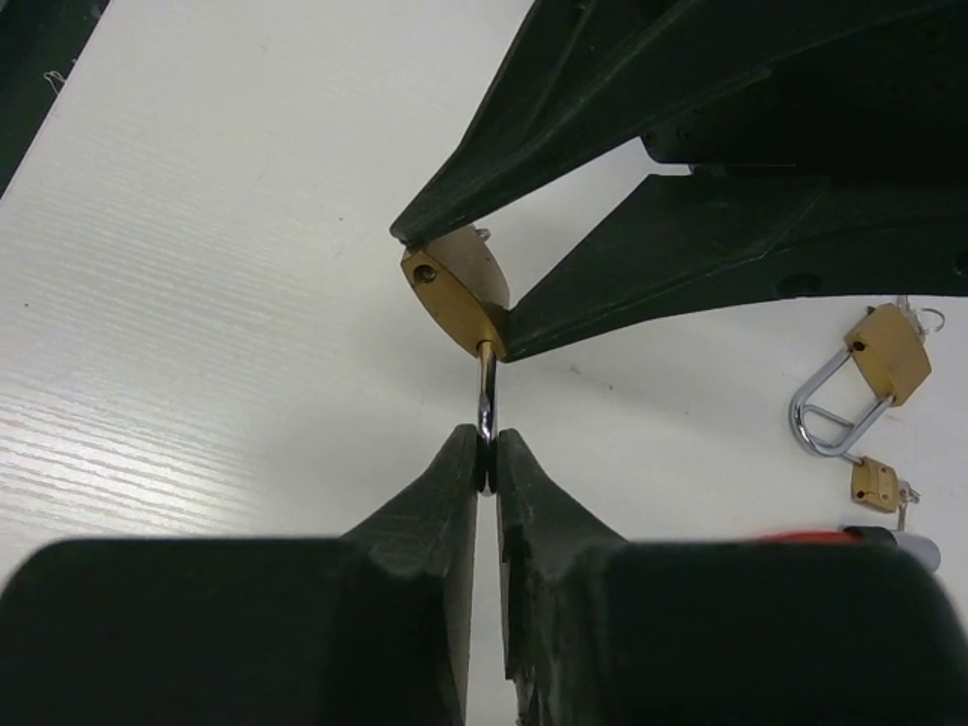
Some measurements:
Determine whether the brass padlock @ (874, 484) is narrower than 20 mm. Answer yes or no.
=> no
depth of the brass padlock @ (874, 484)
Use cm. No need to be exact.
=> 36 cm
